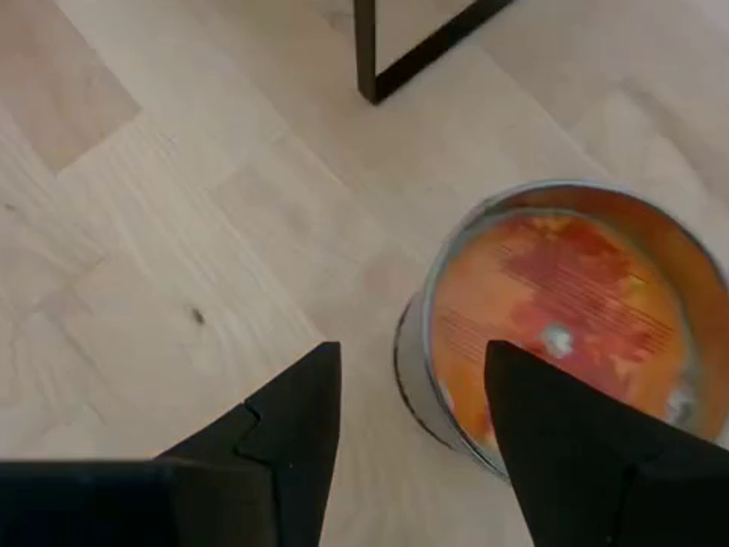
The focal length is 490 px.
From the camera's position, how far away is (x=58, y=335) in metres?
0.20

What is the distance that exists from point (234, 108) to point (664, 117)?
0.668 feet

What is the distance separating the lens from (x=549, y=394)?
0.08 metres

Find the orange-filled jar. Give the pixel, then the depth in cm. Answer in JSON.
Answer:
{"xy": [568, 328], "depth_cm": 13.8}

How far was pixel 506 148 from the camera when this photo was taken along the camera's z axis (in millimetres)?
227

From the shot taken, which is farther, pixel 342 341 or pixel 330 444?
pixel 342 341

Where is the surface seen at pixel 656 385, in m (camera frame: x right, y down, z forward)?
(0.081, 0.031, 0.135)

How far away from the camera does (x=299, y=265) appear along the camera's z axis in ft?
0.70

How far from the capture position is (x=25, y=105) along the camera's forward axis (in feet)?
0.75

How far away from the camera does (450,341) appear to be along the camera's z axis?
0.442 feet

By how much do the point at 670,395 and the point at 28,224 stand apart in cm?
25.2

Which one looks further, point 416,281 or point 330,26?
point 330,26

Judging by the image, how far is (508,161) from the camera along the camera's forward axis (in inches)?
8.88

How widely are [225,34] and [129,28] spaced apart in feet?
0.15

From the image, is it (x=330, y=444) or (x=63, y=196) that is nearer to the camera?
(x=330, y=444)

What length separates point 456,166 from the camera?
0.22 meters

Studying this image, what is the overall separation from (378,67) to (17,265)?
0.607 ft

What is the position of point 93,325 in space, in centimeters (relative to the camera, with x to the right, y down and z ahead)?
(-11.3, 2.2, 20.5)
